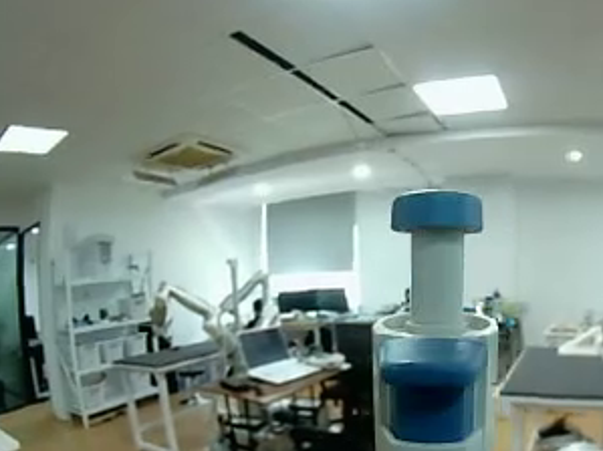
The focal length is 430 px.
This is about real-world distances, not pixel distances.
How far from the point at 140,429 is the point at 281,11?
3.399 meters

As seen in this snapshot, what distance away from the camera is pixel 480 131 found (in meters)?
3.556

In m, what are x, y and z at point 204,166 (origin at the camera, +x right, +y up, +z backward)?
(-1.096, 0.692, -4.708)

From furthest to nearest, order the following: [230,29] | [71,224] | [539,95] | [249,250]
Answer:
1. [249,250]
2. [71,224]
3. [539,95]
4. [230,29]

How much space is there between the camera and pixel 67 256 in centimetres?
423.6

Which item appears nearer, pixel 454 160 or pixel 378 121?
pixel 378 121

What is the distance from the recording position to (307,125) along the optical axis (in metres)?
3.805

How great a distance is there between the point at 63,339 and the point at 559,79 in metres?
5.106

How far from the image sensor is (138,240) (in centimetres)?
515.7

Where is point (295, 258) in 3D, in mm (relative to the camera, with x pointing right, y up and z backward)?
(-85, -475, -6220)

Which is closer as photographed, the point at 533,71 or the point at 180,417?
the point at 533,71

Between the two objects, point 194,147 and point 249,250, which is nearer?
point 194,147

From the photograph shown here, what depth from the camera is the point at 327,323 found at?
5.345m

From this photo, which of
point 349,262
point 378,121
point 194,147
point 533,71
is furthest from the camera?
point 349,262

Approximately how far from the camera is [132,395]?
125.89 inches

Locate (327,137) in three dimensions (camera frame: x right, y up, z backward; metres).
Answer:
(0.218, 0.856, -4.145)

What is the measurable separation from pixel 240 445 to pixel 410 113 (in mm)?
2828

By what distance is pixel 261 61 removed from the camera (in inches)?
102.97

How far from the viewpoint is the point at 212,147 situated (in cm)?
419.0

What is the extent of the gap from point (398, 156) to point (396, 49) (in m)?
1.920

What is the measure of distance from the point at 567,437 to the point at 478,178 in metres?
3.644

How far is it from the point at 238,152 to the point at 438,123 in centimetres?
202.4

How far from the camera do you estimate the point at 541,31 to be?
6.477 ft
